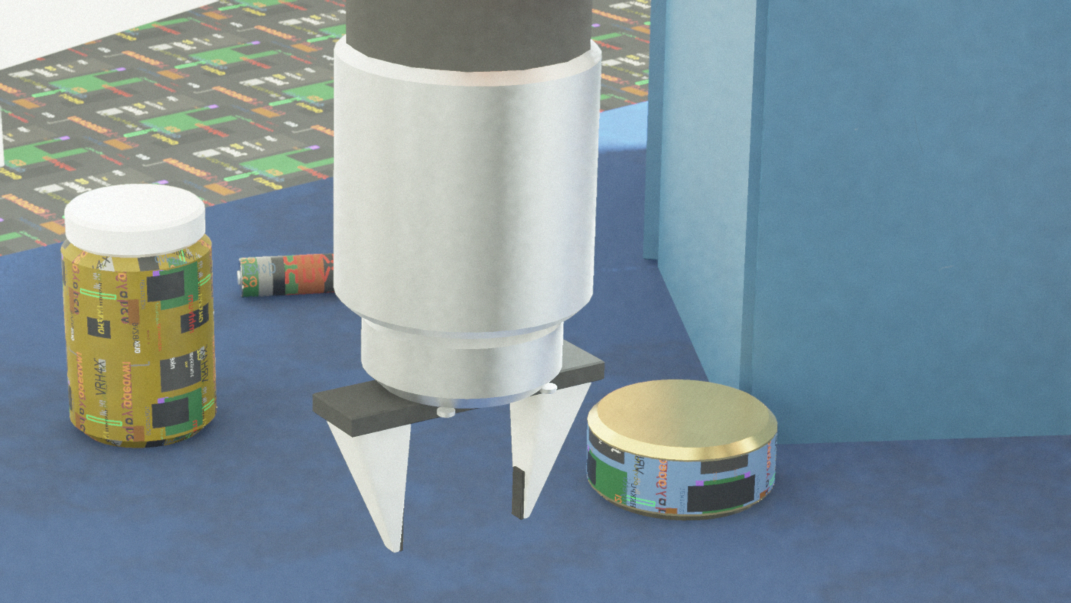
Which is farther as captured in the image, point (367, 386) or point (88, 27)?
point (88, 27)

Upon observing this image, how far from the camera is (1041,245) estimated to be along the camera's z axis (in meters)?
1.221

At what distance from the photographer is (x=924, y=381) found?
123.9cm

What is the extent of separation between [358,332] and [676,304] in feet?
0.562

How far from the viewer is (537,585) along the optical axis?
110.4 centimetres

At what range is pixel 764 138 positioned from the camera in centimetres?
118.7

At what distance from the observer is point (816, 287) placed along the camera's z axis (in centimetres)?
121.6

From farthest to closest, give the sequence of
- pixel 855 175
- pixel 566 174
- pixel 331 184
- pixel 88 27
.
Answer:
pixel 88 27 > pixel 331 184 > pixel 855 175 > pixel 566 174

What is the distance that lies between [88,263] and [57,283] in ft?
0.784

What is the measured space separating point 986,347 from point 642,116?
53.4 centimetres

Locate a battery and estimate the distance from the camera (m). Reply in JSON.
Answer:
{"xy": [286, 275], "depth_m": 1.404}

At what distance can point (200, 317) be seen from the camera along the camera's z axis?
1218mm

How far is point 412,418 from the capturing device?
2.409 ft

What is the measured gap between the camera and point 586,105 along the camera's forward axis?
70.8 centimetres

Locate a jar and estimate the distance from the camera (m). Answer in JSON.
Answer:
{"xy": [138, 315], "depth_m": 1.198}

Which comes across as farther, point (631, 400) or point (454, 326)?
point (631, 400)

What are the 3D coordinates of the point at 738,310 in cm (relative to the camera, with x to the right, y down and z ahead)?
(9.4, 0.4, 122.9)

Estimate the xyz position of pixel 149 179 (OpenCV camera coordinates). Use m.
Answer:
(-0.609, -0.193, 4.183)

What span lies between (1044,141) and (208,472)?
0.408 meters
